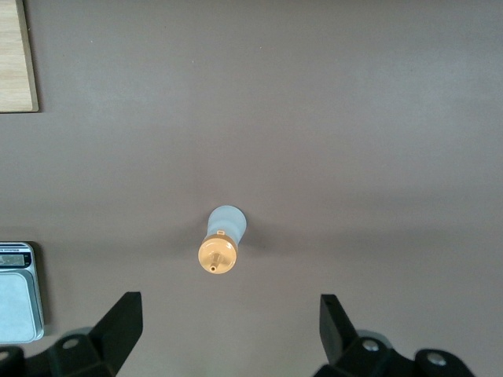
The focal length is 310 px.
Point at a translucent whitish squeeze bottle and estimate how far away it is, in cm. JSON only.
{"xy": [228, 220], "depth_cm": 49.7}
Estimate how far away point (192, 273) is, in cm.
59.2
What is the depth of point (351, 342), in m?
0.110
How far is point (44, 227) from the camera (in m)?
0.580
